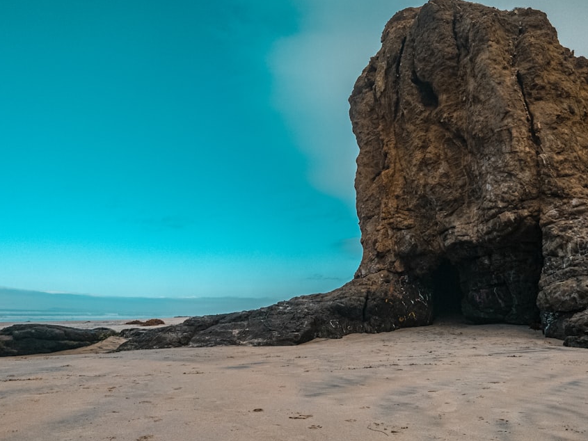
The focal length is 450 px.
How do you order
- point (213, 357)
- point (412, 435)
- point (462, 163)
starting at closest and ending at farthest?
1. point (412, 435)
2. point (213, 357)
3. point (462, 163)

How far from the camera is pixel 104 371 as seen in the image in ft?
22.4

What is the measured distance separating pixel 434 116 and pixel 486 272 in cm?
536

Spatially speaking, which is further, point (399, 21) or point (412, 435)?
point (399, 21)

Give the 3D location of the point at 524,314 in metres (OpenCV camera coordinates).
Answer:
(6.33, 2.56, 12.35)

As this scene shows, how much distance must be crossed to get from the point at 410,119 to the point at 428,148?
1.31 m

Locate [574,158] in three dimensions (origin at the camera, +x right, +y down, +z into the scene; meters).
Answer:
(7.31, -1.62, 11.60)

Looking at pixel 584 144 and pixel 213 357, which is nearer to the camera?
pixel 213 357

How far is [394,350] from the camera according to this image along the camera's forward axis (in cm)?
881

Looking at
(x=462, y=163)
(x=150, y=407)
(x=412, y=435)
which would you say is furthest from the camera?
(x=462, y=163)

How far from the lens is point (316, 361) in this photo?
294 inches

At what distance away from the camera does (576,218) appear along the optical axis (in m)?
10.9

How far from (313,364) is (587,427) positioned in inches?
166

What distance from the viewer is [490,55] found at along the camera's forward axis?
13144mm

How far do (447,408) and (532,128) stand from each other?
34.6 feet

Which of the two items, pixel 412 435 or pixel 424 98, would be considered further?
pixel 424 98

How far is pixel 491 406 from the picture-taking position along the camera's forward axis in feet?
13.6

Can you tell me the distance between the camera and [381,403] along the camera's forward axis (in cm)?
434

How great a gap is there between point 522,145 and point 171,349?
10.4 meters

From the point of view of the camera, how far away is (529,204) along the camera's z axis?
1160 centimetres

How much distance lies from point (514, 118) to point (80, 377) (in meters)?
11.9

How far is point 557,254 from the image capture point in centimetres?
1070

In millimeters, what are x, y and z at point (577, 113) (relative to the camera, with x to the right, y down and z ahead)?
(7934, -2986, 12406)
